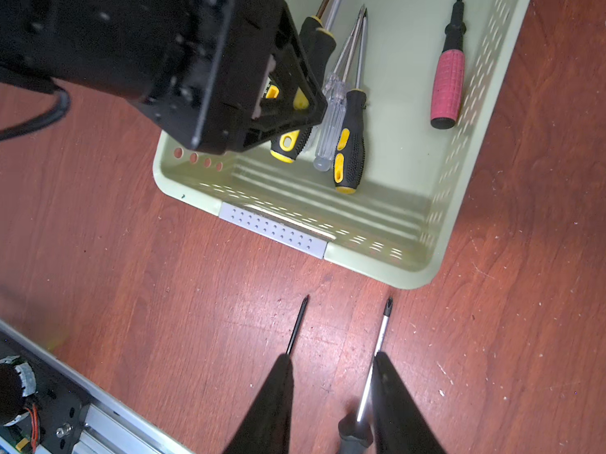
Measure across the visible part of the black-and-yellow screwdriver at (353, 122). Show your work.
True size: about 15.5 cm
Opposite edges: (345, 193), (367, 16)
Size in pixels = sqrt((367 - 345)^2 + (193 - 16)^2) = 178 px
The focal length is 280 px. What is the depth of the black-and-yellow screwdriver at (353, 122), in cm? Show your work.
Distance = focal length * true size / size in pixels = 280 * 15.5 / 178 = 24.4 cm
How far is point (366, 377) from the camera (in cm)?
24.1
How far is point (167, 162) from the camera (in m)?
0.209
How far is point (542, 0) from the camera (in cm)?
22.1
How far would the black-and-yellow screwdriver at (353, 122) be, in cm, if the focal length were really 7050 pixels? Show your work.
Distance = focal length * true size / size in pixels = 7050 * 15.5 / 178 = 613.9 cm
